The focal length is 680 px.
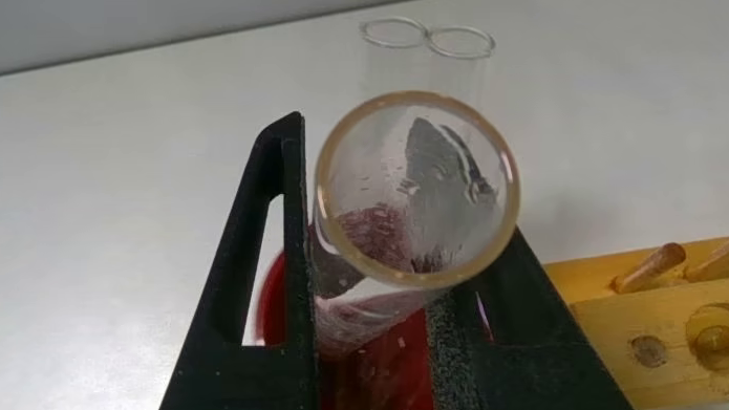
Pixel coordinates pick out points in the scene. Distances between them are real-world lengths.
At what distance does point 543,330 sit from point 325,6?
0.31 metres

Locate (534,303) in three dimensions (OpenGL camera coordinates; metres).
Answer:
(0.022, -0.013, -0.091)

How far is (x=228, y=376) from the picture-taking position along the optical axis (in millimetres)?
78

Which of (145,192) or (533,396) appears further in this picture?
(145,192)

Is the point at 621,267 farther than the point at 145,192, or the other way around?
the point at 145,192

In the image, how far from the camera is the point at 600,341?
22.0 centimetres

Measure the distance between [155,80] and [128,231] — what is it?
0.09 meters

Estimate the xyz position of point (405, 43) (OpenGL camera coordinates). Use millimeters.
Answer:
(21, 85, -353)

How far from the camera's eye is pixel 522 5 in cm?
36.3

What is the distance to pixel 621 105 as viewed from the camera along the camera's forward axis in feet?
1.12

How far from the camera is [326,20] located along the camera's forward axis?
371 millimetres

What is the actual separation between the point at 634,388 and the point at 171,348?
0.660 feet

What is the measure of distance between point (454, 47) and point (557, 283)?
0.438 feet

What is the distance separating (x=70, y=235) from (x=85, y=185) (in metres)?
0.03

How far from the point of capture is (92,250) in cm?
33.9

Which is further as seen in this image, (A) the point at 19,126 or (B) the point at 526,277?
(A) the point at 19,126

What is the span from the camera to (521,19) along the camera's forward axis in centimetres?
36.1

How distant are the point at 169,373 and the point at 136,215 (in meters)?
0.08

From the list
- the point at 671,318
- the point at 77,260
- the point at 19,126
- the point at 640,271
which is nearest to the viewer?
the point at 671,318

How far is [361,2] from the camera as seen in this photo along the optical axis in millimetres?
369

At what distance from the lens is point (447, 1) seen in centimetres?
36.8

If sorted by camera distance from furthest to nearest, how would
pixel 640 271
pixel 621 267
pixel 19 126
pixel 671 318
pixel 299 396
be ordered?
pixel 19 126
pixel 621 267
pixel 640 271
pixel 671 318
pixel 299 396

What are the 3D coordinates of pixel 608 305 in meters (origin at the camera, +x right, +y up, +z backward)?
(0.076, -0.031, -0.223)
